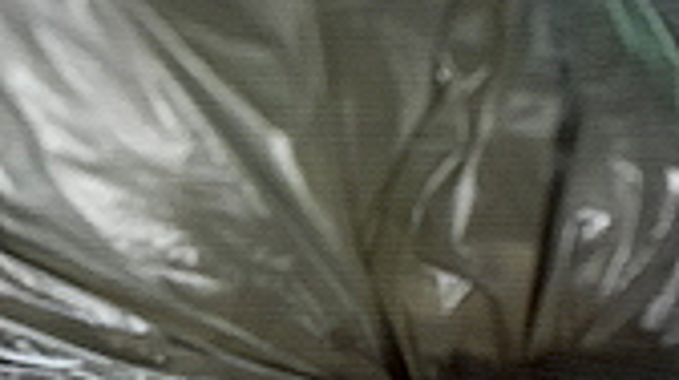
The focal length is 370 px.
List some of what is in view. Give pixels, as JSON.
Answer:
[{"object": "trash bag", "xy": [252, 192]}]

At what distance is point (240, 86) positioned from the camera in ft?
0.423
